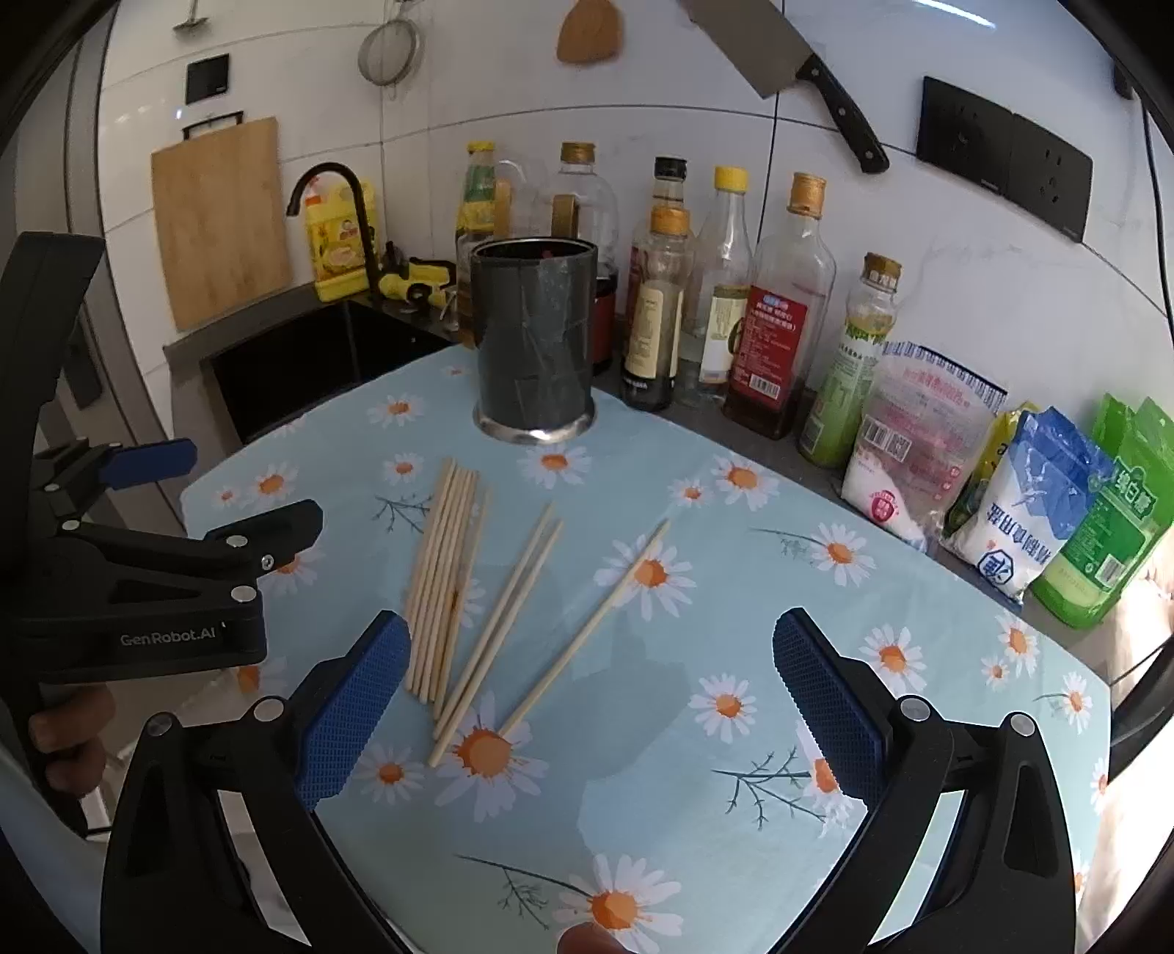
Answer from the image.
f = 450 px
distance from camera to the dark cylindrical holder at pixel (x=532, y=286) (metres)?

0.309 m

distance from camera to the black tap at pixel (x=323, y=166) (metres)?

0.491 m

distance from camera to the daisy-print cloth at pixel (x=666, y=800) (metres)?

0.184 m

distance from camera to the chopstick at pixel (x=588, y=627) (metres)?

0.260 m

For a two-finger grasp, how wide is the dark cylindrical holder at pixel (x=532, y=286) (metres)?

0.096 m

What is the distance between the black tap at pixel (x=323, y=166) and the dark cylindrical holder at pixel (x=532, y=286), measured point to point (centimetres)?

55.4 cm

